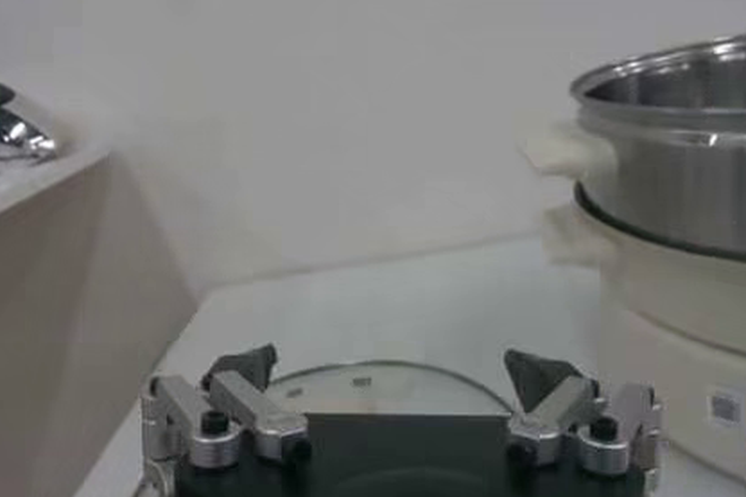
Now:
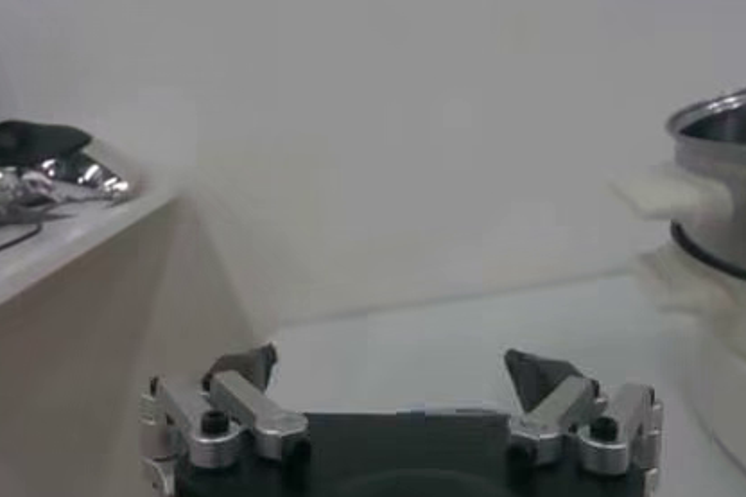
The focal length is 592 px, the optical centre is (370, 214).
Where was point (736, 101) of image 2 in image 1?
[638, 66]
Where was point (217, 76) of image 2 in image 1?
[147, 32]
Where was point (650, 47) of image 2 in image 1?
[577, 11]
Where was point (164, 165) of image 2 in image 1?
[94, 124]
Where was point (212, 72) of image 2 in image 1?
[141, 28]
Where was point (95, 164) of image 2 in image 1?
[20, 121]
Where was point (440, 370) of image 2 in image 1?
[367, 326]
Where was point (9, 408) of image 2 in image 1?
out of view
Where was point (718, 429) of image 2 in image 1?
[610, 375]
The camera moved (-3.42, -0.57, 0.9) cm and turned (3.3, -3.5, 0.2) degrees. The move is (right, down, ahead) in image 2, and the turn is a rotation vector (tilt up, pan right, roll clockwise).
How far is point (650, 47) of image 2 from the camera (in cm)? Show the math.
Same point in image 1: (577, 11)
Lens distortion: small
With the camera's turn undone = (577, 11) rotated by (-3.3, 3.5, -0.2) degrees = (614, 43)
Parallax in x = 614 − 650 = -36 px
Pixels from centre = 614 − 370 = 244 px
Depth = (focal length × move right − pixels from centre × move ahead) / parallax = (592 × (-3.42) − 244 × 0.9) / (-36) = (-2024.64 − 219.6) / (-36) = -2244.24 / (-36) = 62.3 cm
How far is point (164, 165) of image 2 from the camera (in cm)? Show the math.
Same point in image 1: (94, 124)
Lens distortion: small
With the camera's turn undone = (94, 124) rotated by (-3.3, 3.5, -0.2) degrees = (138, 161)
Parallax in x = 138 − 164 = -26 px
Pixels from centre = 138 − 370 = -232 px
Depth = (focal length × move right − pixels from centre × move ahead) / parallax = (592 × (-3.42) − (-232) × 0.9) / (-26) = (-2024.64 − (-208.8)) / (-26) = -1815.84 / (-26) = 69.8 cm
